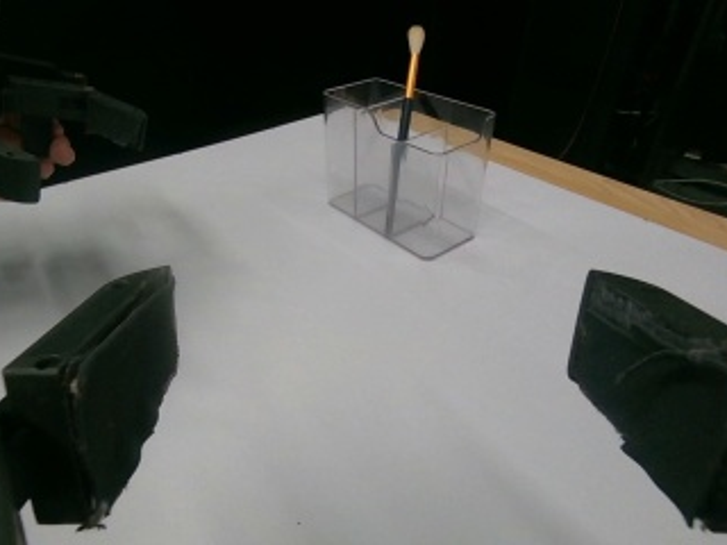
Depth reading at the spot at pixel (255, 119), in centimetres? Reply in plain English. Maybe 131.1 centimeters.
how far is the spot at pixel (255, 119) from the holder near (407, 164) in real life
Answer in centimetres. Reply in plain English. They're about 106.8 centimeters apart.
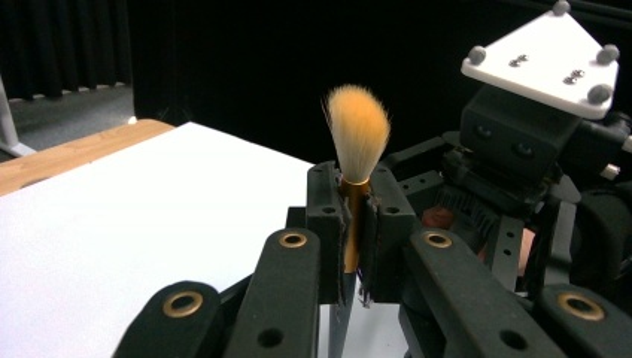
Depth reading at the makeup brush near (358, 149), in centimetres? Reply in plain English. Maybe 8.6 centimeters.
how far is the spot at pixel (17, 23) from the makeup brush near (358, 149) in real life
Answer in centimetres. Reply in plain English. They're about 231.0 centimeters apart.
